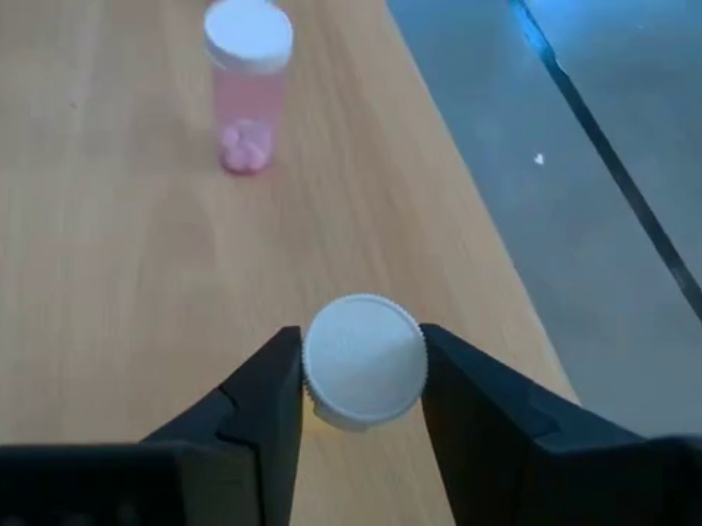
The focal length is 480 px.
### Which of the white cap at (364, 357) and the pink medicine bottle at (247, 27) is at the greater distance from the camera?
The pink medicine bottle is more distant.

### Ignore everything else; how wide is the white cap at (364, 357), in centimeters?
Approximately 2.5 cm.

